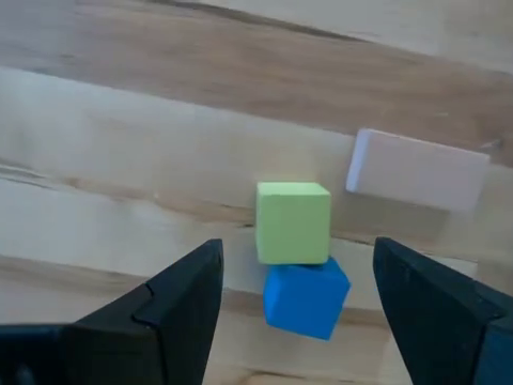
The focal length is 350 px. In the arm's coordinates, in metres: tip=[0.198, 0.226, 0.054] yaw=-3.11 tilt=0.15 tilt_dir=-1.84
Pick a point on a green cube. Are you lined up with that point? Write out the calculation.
Green cube: at (293, 222)
Where the gripper would land: (291, 222)
Offset right in the image ≈ 0.001 m
Offset up in the image ≈ 0.000 m
Image right, in the arm's axes = (cos(yaw), sin(yaw)) = (cos(-3.11), sin(-3.11)) = (-1.000, -0.032)
Image up, in the arm's axes = (-sin(yaw), cos(yaw)) = (0.032, -1.000)
Move = offset right × image right + offset up × image up = 0.001 × (-1.000, -0.032) + 0.000 × (0.032, -1.000) = (-0.001, 0.000) m
New position = tip + move = (0.198, 0.226) + (-0.001, 0.000) = (0.197, 0.226) m
Distance to move = √((-0.001)² + 0.000²) = 0.001 m
Lined up (within 0.02 m)? 0.001 < 0.02, so yes
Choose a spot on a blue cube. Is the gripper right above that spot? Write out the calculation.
Blue cube: at (307, 296)
Where the gripper would land: (291, 222)
Offset right in the image ≈ 0.007 m
Offset up in the image ≈ -0.032 m
Image right, in the arm's axes = (cos(yaw), sin(yaw)) = (cos(-3.11), sin(-3.11)) = (-1.000, -0.032)
Image up, in the arm's axes = (-sin(yaw), cos(yaw)) = (0.032, -1.000)
Move = offset right × image right + offset up × image up = 0.007 × (-1.000, -0.032) + (-0.032) × (0.032, -1.000) = (-0.008, 0.032) m
New position = tip + move = (0.198, 0.226) + (-0.008, 0.032) = (0.190, 0.258) m
Distance to move = √((-0.008)² + 0.032²) = 0.033 m
Lined up (within 0.02 m)? 0.033 ≥ 0.02, so no
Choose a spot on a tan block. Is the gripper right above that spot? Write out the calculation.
Tan block: at (418, 169)
Where the gripper would land: (291, 222)
Offset right in the image ≈ 0.061 m
Offset up in the image ≈ 0.019 m
Image right, in the arm's axes = (cos(yaw), sin(yaw)) = (cos(-3.11), sin(-3.11)) = (-1.000, -0.032)
Image up, in the arm's axes = (-sin(yaw), cos(yaw)) = (0.032, -1.000)
Move = offset right × image right + offset up × image up = 0.061 × (-1.000, -0.032) + 0.019 × (0.032, -1.000) = (-0.060, -0.021) m
New position = tip + move = (0.198, 0.226) + (-0.060, -0.021) = (0.138, 0.205) m
Distance to move = √((-0.060)² + (-0.021)²) = 0.064 m
Lined up (within 0.02 m)? 0.064 ≥ 0.02, so no
